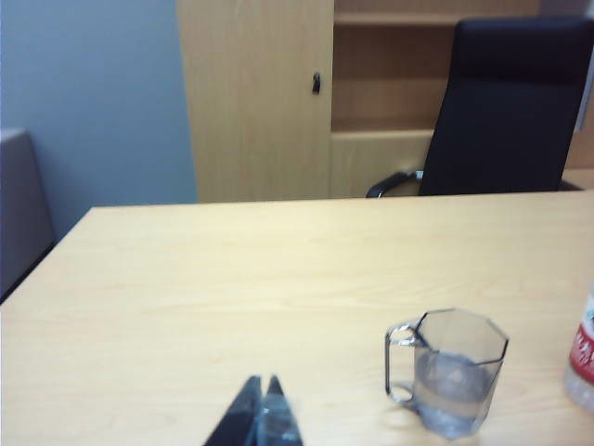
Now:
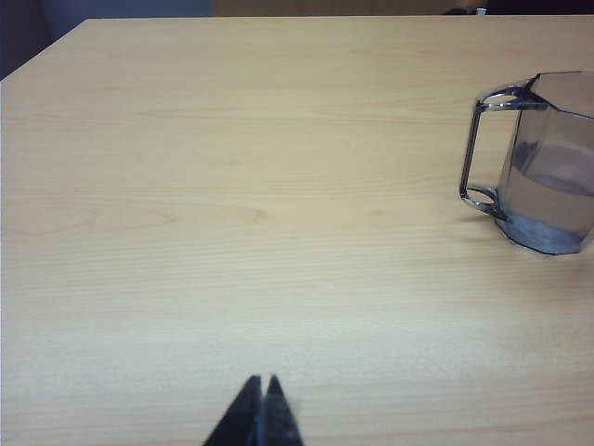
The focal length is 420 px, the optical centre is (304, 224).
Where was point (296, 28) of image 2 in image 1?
[267, 215]
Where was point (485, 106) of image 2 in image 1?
[392, 339]
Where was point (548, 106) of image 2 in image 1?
[428, 346]
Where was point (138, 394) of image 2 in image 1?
out of view
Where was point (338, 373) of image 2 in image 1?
out of view
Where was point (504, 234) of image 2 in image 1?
[421, 421]
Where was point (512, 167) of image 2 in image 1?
[417, 376]
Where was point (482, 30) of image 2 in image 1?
[412, 214]
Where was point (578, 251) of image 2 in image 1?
[471, 435]
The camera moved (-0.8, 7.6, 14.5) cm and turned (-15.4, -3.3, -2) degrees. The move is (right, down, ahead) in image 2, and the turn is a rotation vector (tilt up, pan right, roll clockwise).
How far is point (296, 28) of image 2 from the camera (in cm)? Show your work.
Match in image 1: (267, 215)
Lens distortion: small
Corrected for the turn = (267, 215) rotated by (15.4, 3.3, 2) degrees = (293, 98)
Shift in y = 98 − 28 = 70 px
Pixels from centre = 98 − 224 = -126 px
Depth = (focal length × move down − pixels from centre × move ahead) ÷ shift = (420 × 7.6 − (-126) × 14.5) ÷ 70 = (3192 − (-1827)) ÷ 70 = 5019 ÷ 70 = 71.7 cm
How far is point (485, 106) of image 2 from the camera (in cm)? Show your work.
Match in image 1: (392, 339)
Lens distortion: small
Corrected for the turn = (392, 339) rotated by (15.4, 3.3, 2) degrees = (412, 227)
Shift in y = 227 − 106 = 121 px
Pixels from centre = 227 − 224 = 3 px
Depth = (focal length × move down − pixels from centre × move ahead) ÷ shift = (420 × 7.6 − 3 × 14.5) ÷ 121 = (3192 − 43.5) ÷ 121 = 3148.5 ÷ 121 = 26.0 cm
